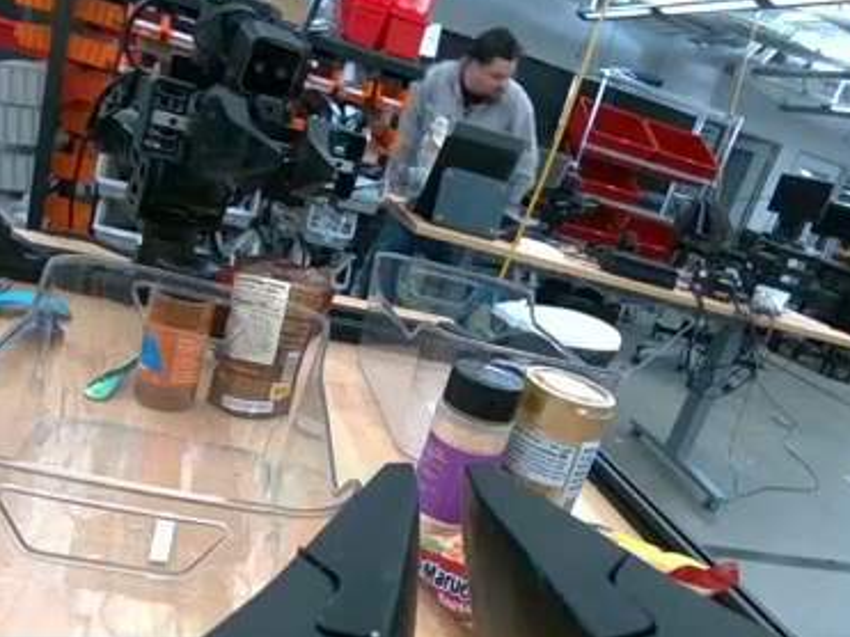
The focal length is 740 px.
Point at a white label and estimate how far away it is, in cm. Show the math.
Location: (262, 292)
Endpoints: (247, 361), (263, 278)
Apparent span = sqrt((263 - 247)^2 + (361 - 278)^2) = 85 px
Actual span: about 6.1 cm
Depth = focal length * actual span / apparent span = 740 * 6.1 / 85 = 53.1 cm
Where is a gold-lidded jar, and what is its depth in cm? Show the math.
Location: (569, 406)
Endpoints: (517, 419), (594, 450)
Apparent span = sqrt((594 - 517)^2 + (450 - 419)^2) = 83 px
Actual span: about 4.9 cm
Depth = focal length * actual span / apparent span = 740 * 4.9 / 83 = 43.7 cm
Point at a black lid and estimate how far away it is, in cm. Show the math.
Location: (486, 386)
Endpoints: (451, 379), (518, 401)
Apparent span = sqrt((518 - 451)^2 + (401 - 379)^2) = 71 px
Actual span: about 4.1 cm
Depth = focal length * actual span / apparent span = 740 * 4.1 / 71 = 42.7 cm
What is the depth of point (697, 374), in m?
2.996
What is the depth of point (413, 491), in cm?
9.2
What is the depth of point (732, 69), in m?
5.055
